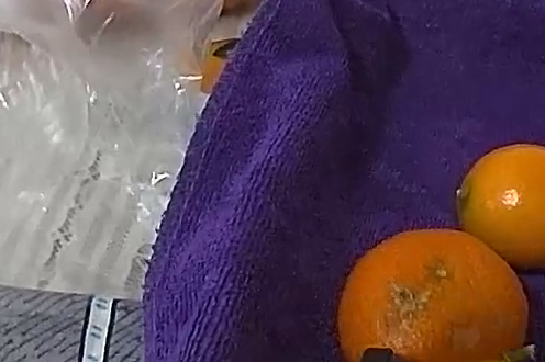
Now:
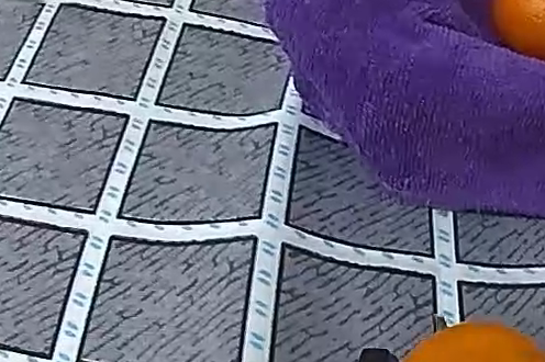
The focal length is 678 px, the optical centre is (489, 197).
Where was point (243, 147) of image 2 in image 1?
out of view
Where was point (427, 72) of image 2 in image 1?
out of view
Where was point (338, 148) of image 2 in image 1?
out of view
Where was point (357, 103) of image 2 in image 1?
out of view
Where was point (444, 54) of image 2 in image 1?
out of view
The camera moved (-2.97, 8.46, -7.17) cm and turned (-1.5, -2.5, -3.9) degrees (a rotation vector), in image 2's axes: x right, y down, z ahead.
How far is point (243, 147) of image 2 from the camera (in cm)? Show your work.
Match in image 1: out of view, so can't triangulate
Estimated depth: about 16.5 cm
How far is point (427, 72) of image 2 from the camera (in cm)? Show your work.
Match in image 1: out of view, so can't triangulate
Estimated depth: about 15.1 cm
